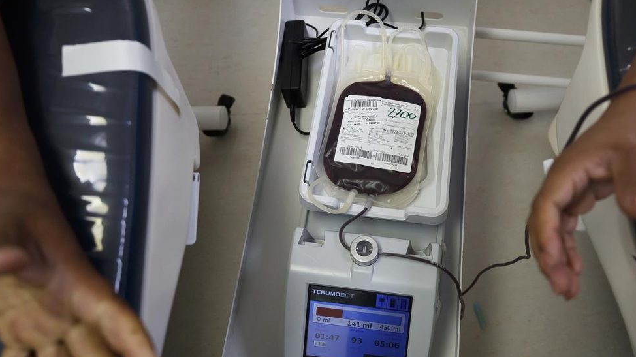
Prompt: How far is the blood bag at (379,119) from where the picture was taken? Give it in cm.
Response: 86.1cm.

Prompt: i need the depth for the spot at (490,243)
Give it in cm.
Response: 110.8cm.

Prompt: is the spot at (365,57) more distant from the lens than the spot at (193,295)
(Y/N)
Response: N.

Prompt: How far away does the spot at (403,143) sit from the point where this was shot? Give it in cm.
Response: 85.4cm.

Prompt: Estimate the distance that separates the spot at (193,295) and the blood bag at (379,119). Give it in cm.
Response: 43.8cm.

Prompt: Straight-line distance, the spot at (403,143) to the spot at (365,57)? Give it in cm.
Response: 14.7cm.

